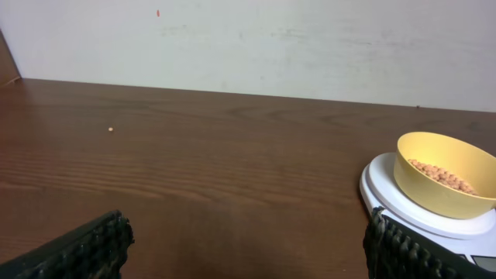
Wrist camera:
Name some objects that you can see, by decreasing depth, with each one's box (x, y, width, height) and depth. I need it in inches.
yellow bowl: [394, 132, 102, 87]; 12.3 in
white kitchen scale: [360, 153, 136, 119]; 10.6 in

